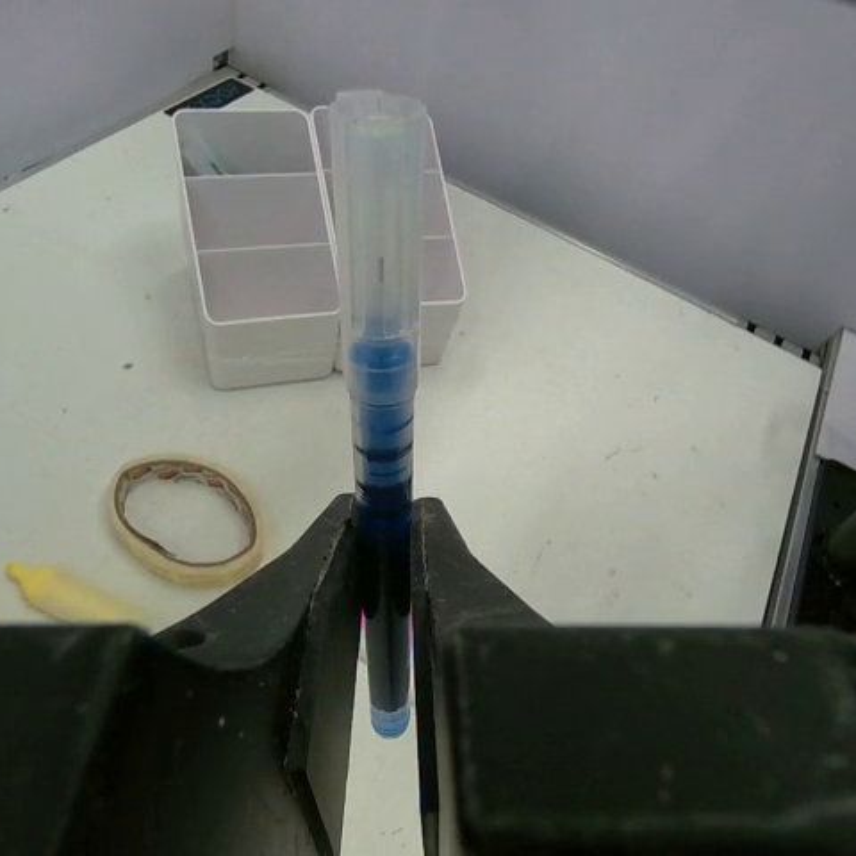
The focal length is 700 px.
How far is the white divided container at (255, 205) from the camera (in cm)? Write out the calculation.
Actual span ~ 19.3 cm
Edge pixels: (245, 114), (275, 381)
Span in pixels = sqrt((275 - 245)**2 + (381 - 114)**2) = 269 px
Distance from the camera = focal length * actual span / span in pixels = 700 * 19.3 / 269 = 50.2 cm
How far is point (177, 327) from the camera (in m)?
0.545
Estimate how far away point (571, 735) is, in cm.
3.1
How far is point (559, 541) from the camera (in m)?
0.494
